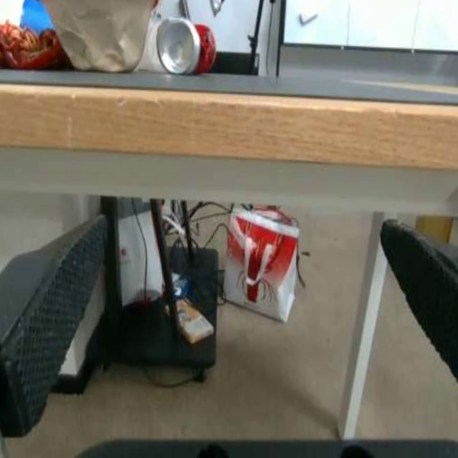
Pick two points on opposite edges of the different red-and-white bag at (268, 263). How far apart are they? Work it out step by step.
Actual size ≈ 29.4 cm
Edges: (226, 260), (296, 266)
Size in pixels = √((296 - 226)² + (266 - 260)²) = 70 px
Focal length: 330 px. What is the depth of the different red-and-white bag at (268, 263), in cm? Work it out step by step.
Depth = focal length × actual size / size in pixels = 330 × 29.4 / 70 = 138.6 cm
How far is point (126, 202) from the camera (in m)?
1.163
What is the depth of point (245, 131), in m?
0.163
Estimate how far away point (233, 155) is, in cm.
16.5
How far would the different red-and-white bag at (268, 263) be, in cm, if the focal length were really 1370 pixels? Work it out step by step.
Depth = focal length × actual size / size in pixels = 1370 × 29.4 / 70 = 575.4 cm
